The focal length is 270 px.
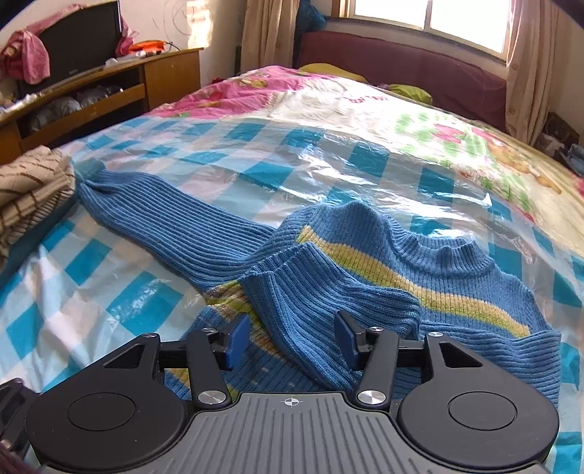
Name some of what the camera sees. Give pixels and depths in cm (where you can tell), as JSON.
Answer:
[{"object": "folded striped garment", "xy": [33, 190]}, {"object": "checked plastic sheet", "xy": [109, 292], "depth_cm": 21.1}, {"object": "blue sweater", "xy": [364, 276], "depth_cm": 23.6}, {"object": "bed", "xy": [183, 175], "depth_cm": 32.8}]

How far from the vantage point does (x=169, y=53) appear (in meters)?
0.947

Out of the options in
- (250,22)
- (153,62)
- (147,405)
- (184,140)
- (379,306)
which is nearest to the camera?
(147,405)

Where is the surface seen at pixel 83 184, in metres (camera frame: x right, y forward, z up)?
(-0.319, 0.312, 0.103)

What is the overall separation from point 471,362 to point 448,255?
0.706 ft

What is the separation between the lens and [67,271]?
22.5 centimetres

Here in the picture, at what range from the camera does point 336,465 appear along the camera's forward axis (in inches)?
1.50

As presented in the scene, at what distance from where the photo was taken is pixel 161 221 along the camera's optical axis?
258 millimetres

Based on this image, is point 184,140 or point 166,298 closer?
point 166,298

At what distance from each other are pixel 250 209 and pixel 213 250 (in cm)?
8.3

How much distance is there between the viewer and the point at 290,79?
778 mm

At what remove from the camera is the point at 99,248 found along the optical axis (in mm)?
247

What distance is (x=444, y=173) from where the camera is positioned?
1.200 feet

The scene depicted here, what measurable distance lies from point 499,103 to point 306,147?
1.803 meters

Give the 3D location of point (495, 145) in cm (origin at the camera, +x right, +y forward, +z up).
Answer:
(60.2, 59.9, 31.9)

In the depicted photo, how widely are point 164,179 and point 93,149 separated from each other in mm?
298

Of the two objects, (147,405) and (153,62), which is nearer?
(147,405)

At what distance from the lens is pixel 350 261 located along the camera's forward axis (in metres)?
0.243
